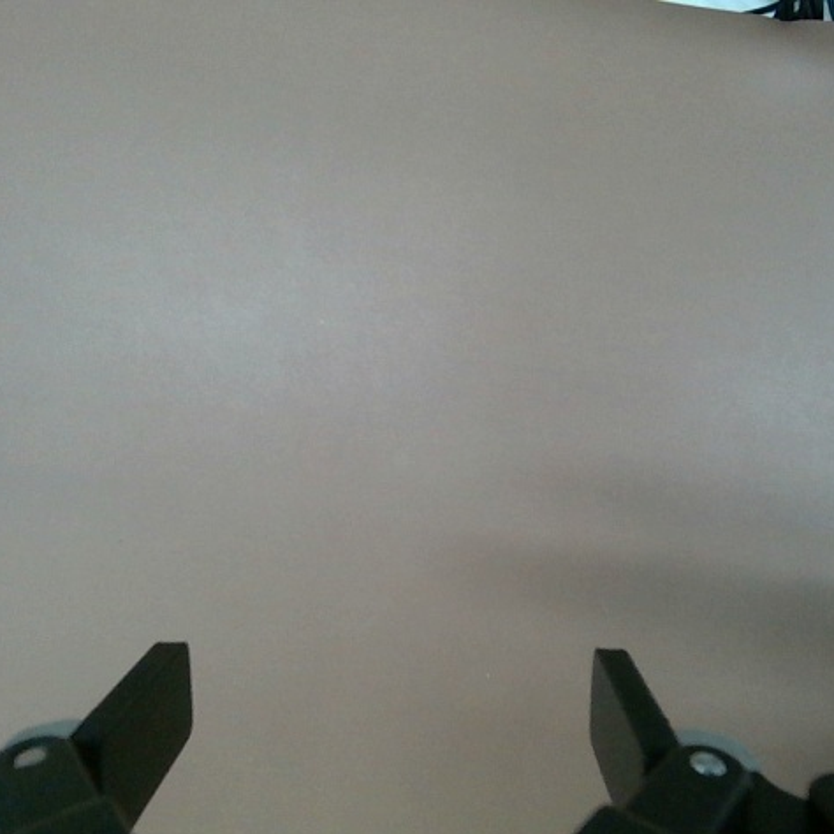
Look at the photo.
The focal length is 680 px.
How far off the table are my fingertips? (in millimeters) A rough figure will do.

approx. 436 millimeters

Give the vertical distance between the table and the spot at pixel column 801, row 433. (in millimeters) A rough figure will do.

approx. 0 millimeters

